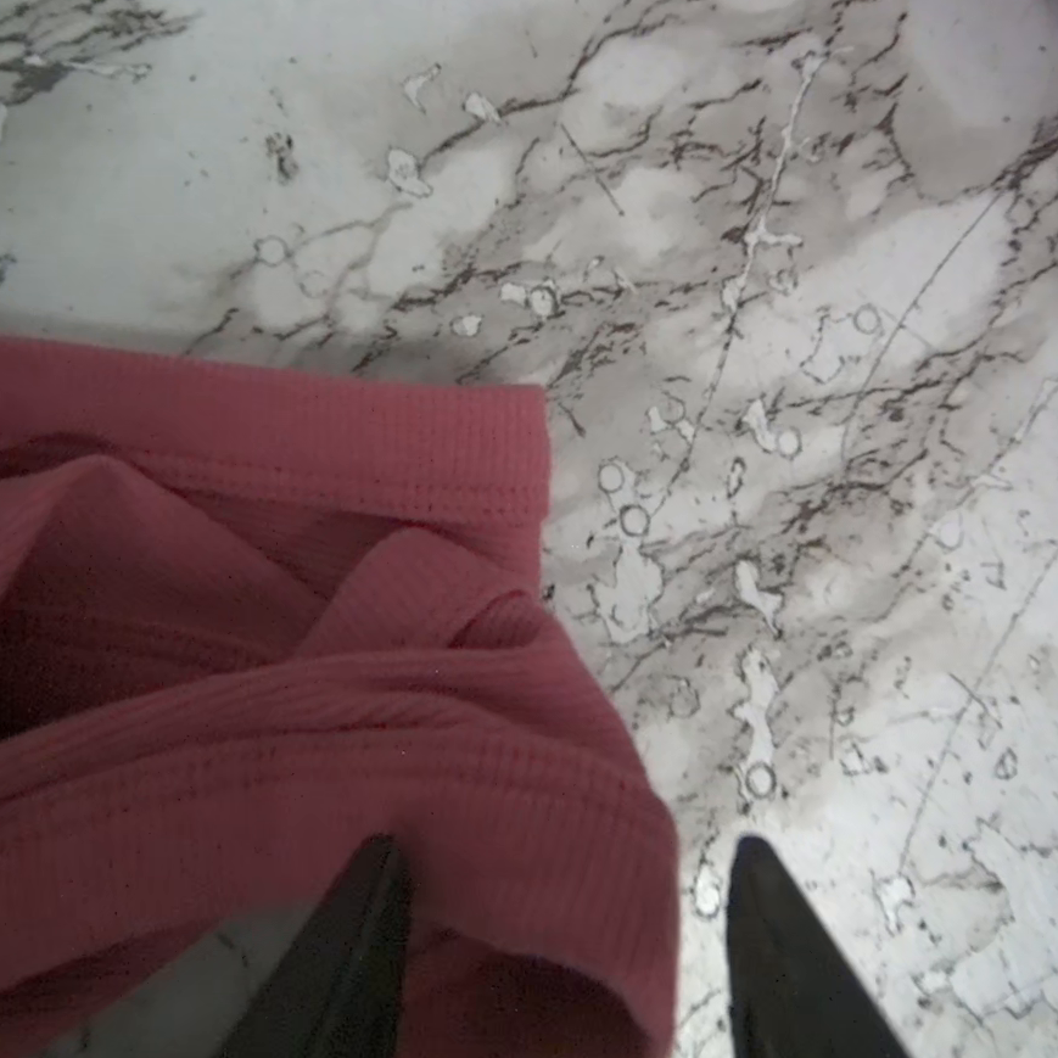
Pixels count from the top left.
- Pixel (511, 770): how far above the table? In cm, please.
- 4.9 centimetres
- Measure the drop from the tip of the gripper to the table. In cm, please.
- 4.2 centimetres
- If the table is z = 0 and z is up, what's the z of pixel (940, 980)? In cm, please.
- 0.0 centimetres
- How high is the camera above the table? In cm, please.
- 14.1 centimetres
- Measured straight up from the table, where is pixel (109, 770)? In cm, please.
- 3.6 centimetres
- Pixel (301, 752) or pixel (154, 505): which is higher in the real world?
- pixel (301, 752)
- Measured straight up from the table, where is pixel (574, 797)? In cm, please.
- 5.2 centimetres
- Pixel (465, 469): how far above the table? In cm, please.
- 2.0 centimetres
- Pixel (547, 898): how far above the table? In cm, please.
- 5.3 centimetres
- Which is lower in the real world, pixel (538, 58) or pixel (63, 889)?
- pixel (538, 58)
